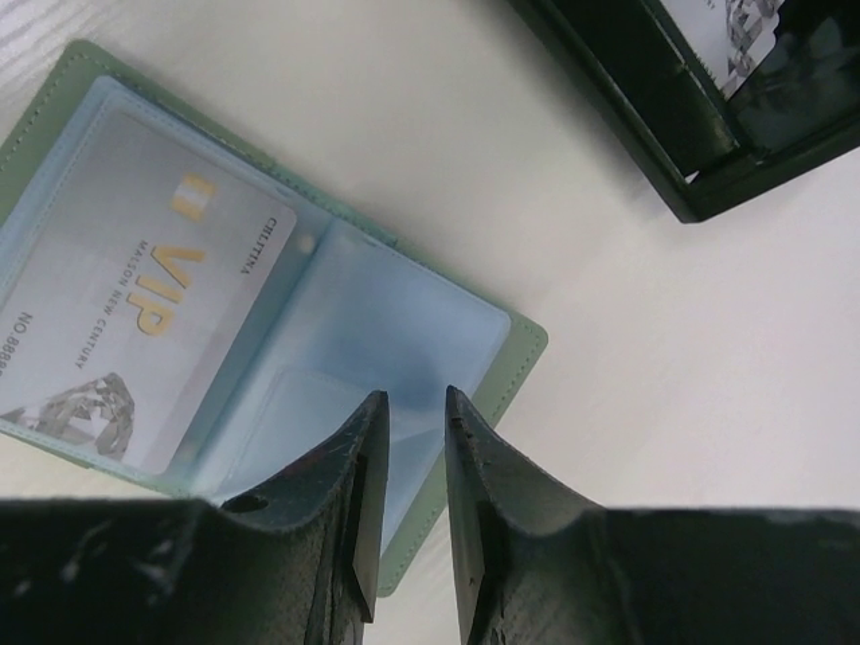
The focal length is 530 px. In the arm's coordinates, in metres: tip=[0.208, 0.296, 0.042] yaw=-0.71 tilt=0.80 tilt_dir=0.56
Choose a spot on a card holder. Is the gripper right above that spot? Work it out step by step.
Card holder: pixel (351, 316)
Going straight down, the gripper lands at: (401, 384)
Error right in the picture ≈ -0.015 m
Error up in the picture ≈ 0.022 m
Picture right, in the arm's axes = (cos(yaw), sin(yaw)) = (cos(-0.71), sin(-0.71)) = (0.758, -0.652)
Picture up, in the arm's axes = (-sin(yaw), cos(yaw)) = (0.652, 0.758)
Move = error right * picture right + error up * picture up = -0.015 * (0.758, -0.652) + 0.022 * (0.652, 0.758) = (0.003, 0.026) m
Goal = tip + move = (0.208, 0.296) + (0.003, 0.026) = (0.211, 0.322) m
Distance to move = sqrt(0.003^2 + 0.026^2) = 0.026 m
Lined up (within 0.02 m)? 0.026 >= 0.02, so no
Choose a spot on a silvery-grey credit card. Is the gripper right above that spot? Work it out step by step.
Silvery-grey credit card: pixel (159, 234)
Going straight down, the gripper lands at: (401, 384)
Error right in the picture ≈ -0.068 m
Error up in the picture ≈ 0.046 m
Picture right, in the arm's axes = (cos(yaw), sin(yaw)) = (cos(-0.71), sin(-0.71)) = (0.758, -0.652)
Picture up, in the arm's axes = (-sin(yaw), cos(yaw)) = (0.652, 0.758)
Move = error right * picture right + error up * picture up = -0.068 * (0.758, -0.652) + 0.046 * (0.652, 0.758) = (-0.022, 0.079) m
Goal = tip + move = (0.208, 0.296) + (-0.022, 0.079) = (0.186, 0.375) m
Distance to move = sqrt((-0.022)^2 + 0.079^2) = 0.082 m
Lined up (within 0.02 m)? 0.082 >= 0.02, so no
